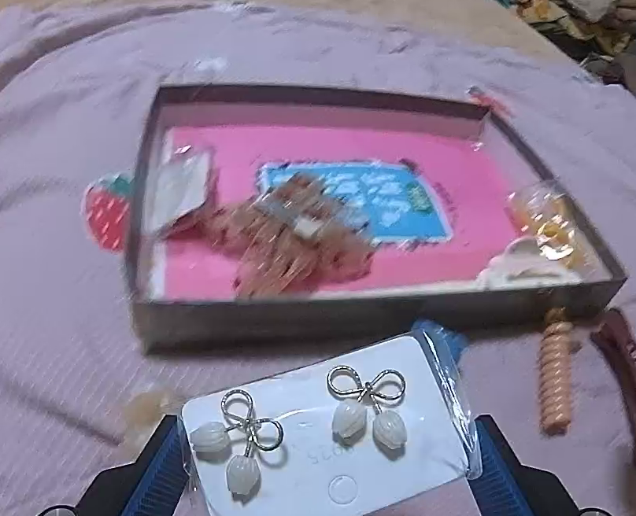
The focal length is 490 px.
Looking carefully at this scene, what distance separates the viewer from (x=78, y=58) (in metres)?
0.44

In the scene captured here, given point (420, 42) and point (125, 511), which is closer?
point (125, 511)

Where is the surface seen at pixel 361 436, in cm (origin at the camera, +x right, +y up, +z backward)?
(1.0, -4.2, -10.9)

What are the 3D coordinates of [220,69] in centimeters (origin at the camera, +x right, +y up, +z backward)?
(-9.8, 19.1, -45.7)

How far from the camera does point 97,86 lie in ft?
1.28

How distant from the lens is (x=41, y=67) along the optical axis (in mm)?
425

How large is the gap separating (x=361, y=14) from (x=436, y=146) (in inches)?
16.52

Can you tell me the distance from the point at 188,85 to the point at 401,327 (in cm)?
25.8

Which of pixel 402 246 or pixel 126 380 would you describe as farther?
pixel 402 246

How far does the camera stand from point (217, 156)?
35.9cm

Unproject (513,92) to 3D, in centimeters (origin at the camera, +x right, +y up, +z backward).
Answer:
(24.6, 21.6, -55.9)

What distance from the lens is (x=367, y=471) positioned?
105 mm

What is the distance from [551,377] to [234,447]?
20.9cm

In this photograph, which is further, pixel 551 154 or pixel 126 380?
pixel 551 154

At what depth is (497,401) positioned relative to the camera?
9.49 inches

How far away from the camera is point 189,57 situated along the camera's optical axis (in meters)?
0.47

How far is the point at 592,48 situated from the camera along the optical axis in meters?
1.56

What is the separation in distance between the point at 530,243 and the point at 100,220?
0.27m

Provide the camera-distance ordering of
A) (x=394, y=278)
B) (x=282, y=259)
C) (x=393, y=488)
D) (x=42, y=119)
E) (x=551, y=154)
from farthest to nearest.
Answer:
(x=551, y=154) > (x=42, y=119) > (x=394, y=278) > (x=282, y=259) > (x=393, y=488)

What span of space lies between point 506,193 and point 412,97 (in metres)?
0.12

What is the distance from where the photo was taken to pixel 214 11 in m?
0.59

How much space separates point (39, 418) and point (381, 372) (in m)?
0.17

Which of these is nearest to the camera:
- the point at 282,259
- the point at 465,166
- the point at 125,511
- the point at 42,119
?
the point at 125,511
